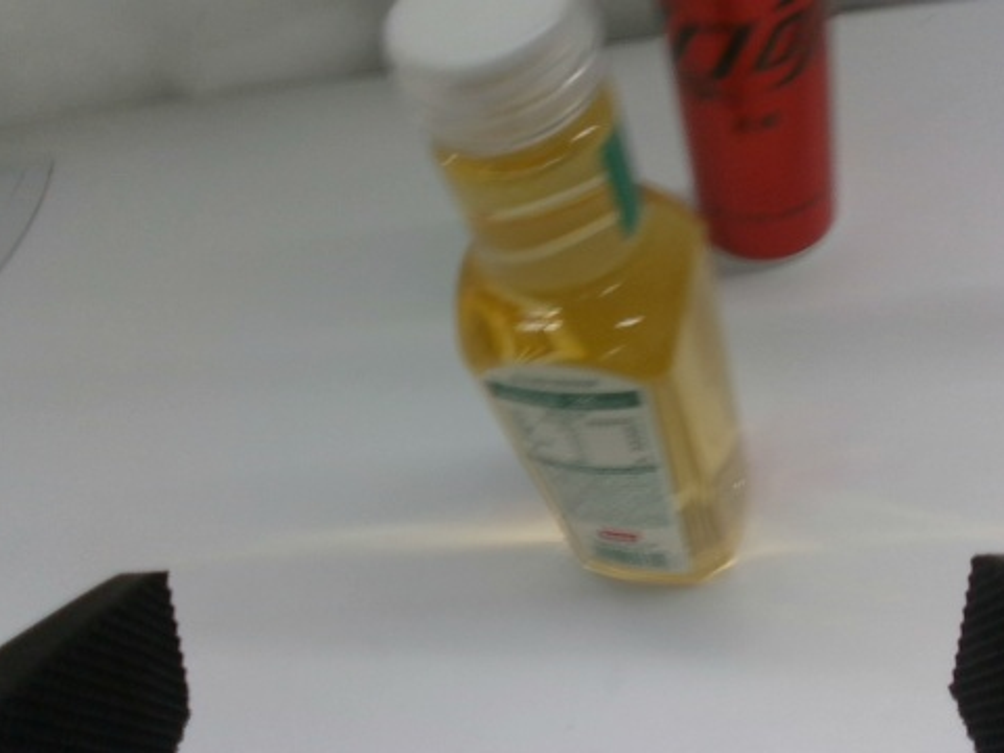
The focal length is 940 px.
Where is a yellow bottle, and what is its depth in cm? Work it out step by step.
Pixel: (590, 333)
Opposite edges: (459, 313), (703, 253)
Apparent span = sqrt((703 - 459)^2 + (313 - 253)^2) = 251 px
True span: about 6.0 cm
Distance = focal length * true span / apparent span = 940 * 6.0 / 251 = 22.5 cm
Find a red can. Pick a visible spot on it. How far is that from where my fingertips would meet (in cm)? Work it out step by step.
Where the fingertips would meet: pixel (590, 637), depth: about 11.9 cm
Red can: pixel (747, 42), depth: about 30.1 cm
Ahead = object depth - fingertip depth = 30.1 - 11.9 = 18.2 cm
Right of the fingertips: about 6.1 cm
Down from the fingertips: about -14.0 cm
Distance = sqrt(ahead^2 + right^2 + down^2) = sqrt(18.2^2 + 6.1^2 + (-14.0)^2) = 23.8 cm
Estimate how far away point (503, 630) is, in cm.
32.4
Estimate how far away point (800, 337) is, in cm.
36.1
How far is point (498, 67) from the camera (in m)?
0.168
